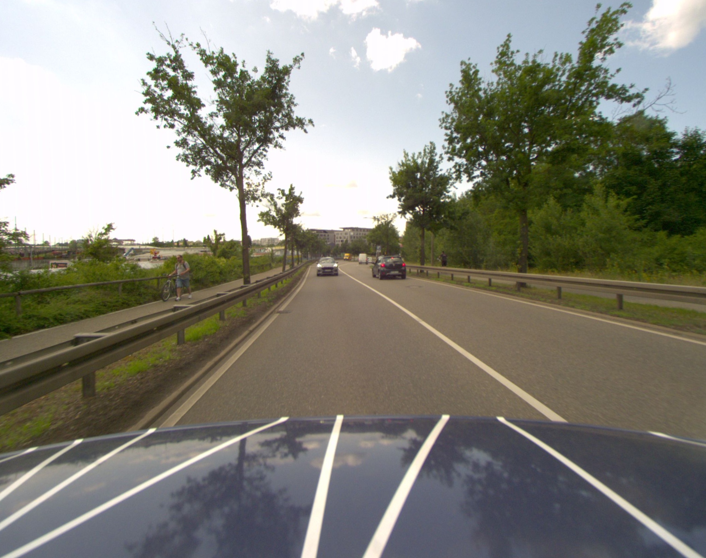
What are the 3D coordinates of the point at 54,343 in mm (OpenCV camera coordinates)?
(-5909, 1263, 6016)

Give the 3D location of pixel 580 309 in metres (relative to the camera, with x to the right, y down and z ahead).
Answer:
(5.99, 0.78, 8.63)

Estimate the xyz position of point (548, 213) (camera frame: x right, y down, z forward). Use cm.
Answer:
(1347, -459, 2203)

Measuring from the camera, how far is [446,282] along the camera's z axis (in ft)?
55.5

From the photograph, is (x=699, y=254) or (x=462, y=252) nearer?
(x=699, y=254)

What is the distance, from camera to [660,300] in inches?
252

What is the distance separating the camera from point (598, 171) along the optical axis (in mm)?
28173

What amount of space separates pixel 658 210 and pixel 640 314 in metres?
19.6

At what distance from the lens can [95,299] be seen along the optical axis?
8.43 m

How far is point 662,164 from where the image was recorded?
2165 cm

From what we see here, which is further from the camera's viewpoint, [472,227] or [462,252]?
[462,252]

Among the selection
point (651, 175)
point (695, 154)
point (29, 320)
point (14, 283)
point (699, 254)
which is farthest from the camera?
point (651, 175)

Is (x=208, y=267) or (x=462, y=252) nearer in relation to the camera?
(x=208, y=267)

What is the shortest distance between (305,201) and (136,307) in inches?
604

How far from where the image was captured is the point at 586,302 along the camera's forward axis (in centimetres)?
990

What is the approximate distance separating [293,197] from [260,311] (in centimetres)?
1587

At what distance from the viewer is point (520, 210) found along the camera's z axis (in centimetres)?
1195

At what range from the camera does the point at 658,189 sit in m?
21.7

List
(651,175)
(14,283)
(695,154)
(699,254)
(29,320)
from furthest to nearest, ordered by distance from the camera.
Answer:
(651,175) > (695,154) > (699,254) > (14,283) > (29,320)

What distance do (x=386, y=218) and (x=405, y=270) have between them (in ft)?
60.6

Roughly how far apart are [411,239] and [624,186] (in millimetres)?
25947

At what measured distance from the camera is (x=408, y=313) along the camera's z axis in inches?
356

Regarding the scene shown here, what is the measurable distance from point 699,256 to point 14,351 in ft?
83.0
